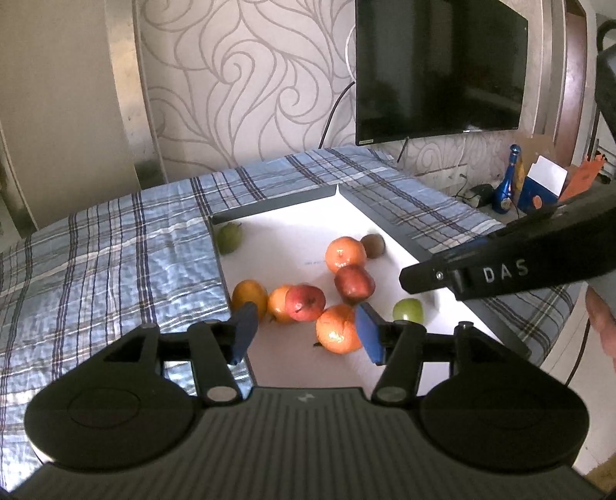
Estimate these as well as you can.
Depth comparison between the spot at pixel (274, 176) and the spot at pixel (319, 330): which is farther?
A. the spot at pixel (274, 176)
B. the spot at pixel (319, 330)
A
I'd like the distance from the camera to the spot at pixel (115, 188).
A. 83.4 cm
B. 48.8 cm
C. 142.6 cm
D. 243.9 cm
B
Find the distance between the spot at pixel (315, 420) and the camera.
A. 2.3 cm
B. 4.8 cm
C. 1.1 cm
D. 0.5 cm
B
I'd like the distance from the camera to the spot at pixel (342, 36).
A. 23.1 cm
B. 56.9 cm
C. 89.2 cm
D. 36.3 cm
B
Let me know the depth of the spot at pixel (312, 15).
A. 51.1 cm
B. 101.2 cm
A
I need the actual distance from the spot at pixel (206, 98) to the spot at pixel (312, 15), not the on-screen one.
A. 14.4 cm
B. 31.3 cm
B
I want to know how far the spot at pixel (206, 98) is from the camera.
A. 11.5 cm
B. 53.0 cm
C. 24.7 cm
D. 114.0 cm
B
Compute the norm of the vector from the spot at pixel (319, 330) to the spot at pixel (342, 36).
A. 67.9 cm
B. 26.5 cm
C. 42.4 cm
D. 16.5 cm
A
